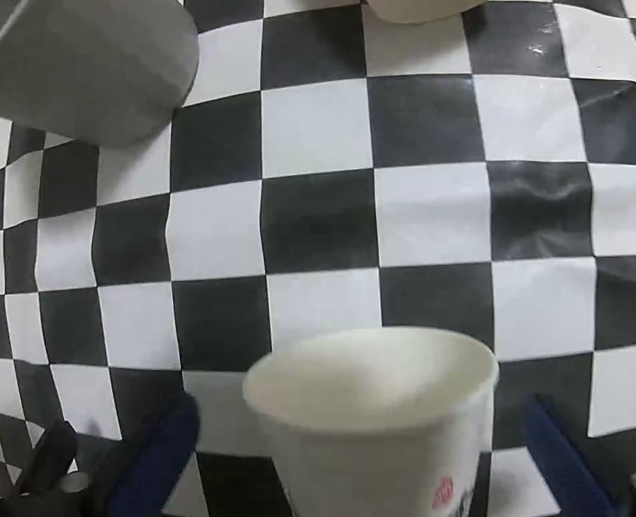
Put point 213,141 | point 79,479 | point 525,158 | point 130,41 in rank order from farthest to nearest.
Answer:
point 213,141 > point 525,158 > point 130,41 > point 79,479

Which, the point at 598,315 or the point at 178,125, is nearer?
the point at 598,315

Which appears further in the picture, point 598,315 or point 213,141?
point 213,141

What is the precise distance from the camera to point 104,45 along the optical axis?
0.360 feet

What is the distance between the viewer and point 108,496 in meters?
0.06

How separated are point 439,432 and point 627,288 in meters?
0.11

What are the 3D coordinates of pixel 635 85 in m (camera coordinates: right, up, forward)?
(0.139, 0.082, 0.130)

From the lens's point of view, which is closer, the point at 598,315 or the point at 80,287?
the point at 598,315

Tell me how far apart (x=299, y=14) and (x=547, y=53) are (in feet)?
0.36

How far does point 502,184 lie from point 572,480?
0.11 metres

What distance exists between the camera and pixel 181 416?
10.0 centimetres

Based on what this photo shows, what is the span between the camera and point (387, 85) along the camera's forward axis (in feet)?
0.50

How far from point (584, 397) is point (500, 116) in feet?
0.40

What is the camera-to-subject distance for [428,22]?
149 millimetres

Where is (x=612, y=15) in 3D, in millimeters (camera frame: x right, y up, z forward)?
(135, 121, 131)

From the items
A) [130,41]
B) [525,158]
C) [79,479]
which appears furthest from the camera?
[525,158]

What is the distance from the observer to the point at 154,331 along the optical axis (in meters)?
0.17

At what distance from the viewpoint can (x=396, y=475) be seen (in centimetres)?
8.3

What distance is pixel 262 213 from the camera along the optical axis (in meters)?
0.16

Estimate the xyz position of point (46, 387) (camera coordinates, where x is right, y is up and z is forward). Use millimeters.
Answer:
(-158, -70, 187)

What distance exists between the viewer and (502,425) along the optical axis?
142 millimetres

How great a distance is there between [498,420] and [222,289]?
125 mm

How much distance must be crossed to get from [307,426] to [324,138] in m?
0.11
